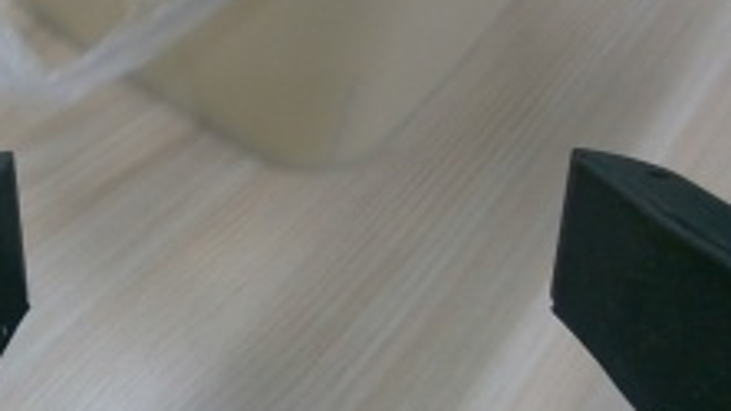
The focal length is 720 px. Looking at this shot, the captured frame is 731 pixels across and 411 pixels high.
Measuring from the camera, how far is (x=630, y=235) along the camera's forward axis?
0.288 feet

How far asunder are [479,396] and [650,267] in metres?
0.086

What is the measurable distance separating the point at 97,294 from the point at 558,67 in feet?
0.517

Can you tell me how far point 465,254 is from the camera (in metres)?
0.185

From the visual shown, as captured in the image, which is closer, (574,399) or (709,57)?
(574,399)

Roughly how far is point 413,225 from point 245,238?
1.69 inches

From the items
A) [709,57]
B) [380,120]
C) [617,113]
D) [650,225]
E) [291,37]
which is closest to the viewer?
[650,225]

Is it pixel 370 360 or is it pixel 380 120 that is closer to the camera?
pixel 370 360

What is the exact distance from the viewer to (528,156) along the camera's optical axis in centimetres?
21.0

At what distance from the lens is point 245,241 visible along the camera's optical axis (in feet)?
0.569

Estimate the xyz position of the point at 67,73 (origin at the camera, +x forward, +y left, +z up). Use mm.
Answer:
(186, 82, 36)

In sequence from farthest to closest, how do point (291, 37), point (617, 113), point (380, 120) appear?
point (617, 113), point (380, 120), point (291, 37)

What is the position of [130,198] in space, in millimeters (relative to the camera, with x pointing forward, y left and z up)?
(174, 59, 1)

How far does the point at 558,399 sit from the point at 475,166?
6.5 cm

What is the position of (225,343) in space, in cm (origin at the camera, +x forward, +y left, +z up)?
(15.7, 3.1, -3.0)

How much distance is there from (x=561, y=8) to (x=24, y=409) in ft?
0.688

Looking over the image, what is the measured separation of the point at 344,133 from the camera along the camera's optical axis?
0.178m

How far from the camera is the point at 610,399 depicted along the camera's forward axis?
171 millimetres

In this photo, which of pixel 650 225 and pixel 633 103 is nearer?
pixel 650 225

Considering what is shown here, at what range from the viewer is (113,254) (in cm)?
16.3

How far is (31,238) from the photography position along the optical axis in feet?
0.528

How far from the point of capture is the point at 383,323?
169 millimetres

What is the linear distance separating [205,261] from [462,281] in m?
0.062
